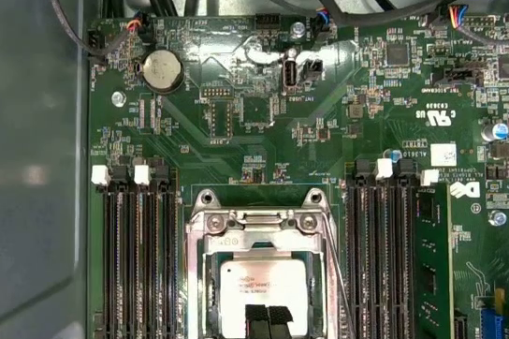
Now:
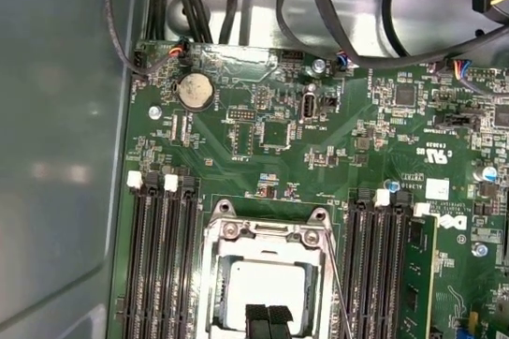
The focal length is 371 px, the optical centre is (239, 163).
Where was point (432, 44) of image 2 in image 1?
out of view
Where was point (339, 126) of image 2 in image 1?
[327, 95]
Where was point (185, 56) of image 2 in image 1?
[146, 31]
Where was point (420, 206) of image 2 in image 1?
[428, 173]
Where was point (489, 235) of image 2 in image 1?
[506, 201]
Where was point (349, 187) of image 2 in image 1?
[345, 162]
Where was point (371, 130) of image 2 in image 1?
[364, 96]
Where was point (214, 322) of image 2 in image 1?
[208, 330]
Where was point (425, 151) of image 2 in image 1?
[425, 113]
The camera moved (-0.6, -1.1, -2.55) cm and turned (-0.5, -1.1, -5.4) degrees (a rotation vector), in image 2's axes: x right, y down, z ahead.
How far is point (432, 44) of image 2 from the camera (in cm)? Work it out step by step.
Match in image 1: out of view, so can't triangulate
Depth ~ 22.9 cm
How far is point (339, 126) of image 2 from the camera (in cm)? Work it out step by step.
Match in image 1: (327, 95)
Lens distortion: small
Corrected for the turn = (327, 95) rotated by (0.5, 1.1, 5.4) degrees = (341, 100)
Shift in y = 100 - 126 = -26 px
Pixels from centre = 100 - 163 = -63 px
Depth = (focal length * move down - pixels from centre * move ahead) / shift = (371 * (-1.1) - (-63) * (-2.55)) / (-26) = (-408.1 - 160.65) / (-26) = -568.75 / (-26) = 21.9 cm
